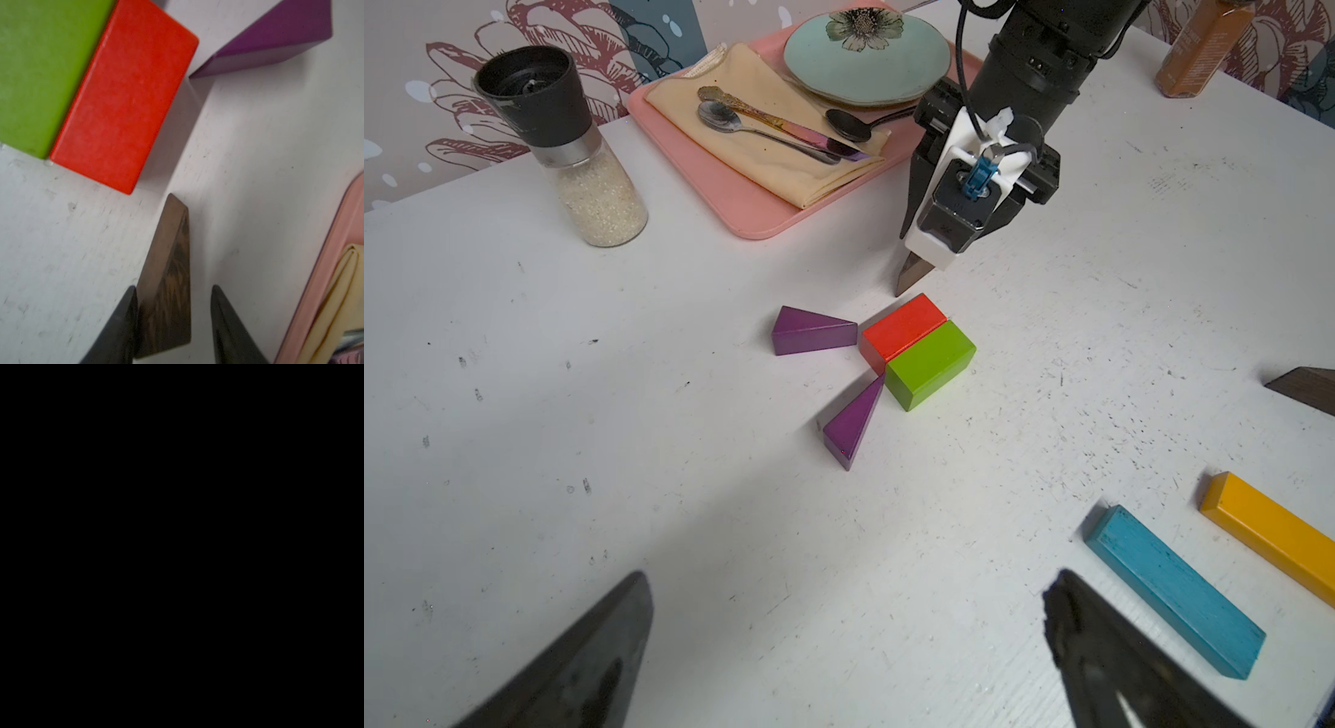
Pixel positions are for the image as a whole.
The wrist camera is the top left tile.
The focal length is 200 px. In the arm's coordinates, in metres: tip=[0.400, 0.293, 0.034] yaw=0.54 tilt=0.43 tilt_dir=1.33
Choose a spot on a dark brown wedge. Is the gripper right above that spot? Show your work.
Dark brown wedge: pixel (165, 277)
Spot straight below the gripper: (176, 296)
Gap right in the image ≈ -0.007 m
Gap up in the image ≈ 0.016 m
Image right, in the arm's axes = (cos(yaw), sin(yaw)) = (cos(0.54), sin(0.54)) = (0.858, 0.514)
Image up, in the arm's axes = (-sin(yaw), cos(yaw)) = (-0.514, 0.858)
Move = gap right × image right + gap up × image up = -0.007 × (0.858, 0.514) + 0.016 × (-0.514, 0.858) = (-0.014, 0.010) m
Target = tip + move = (0.400, 0.293) + (-0.014, 0.010) = (0.386, 0.303) m
Length of the move = √((-0.014)² + 0.010²) = 0.017 m
Lined up (within 0.02 m)? 0.017 < 0.02, so yes
